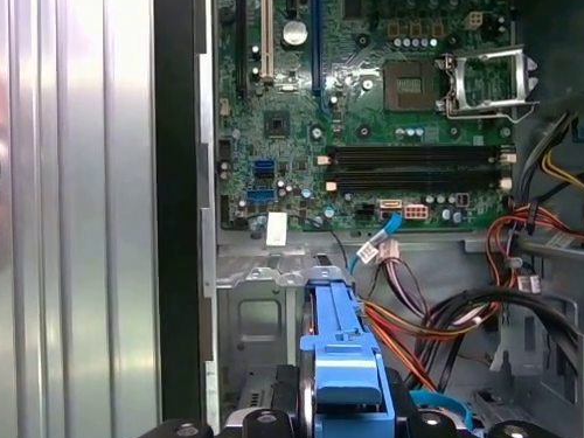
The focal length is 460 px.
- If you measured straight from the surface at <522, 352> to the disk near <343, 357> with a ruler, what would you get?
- Roughly 267 millimetres
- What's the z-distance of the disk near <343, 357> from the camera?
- Roughly 134 millimetres
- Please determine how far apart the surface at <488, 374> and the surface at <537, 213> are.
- Roughly 150 millimetres
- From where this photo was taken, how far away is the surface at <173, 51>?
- Roughly 222 millimetres
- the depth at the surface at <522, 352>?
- Roughly 341 millimetres
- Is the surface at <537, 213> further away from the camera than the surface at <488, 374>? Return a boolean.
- False
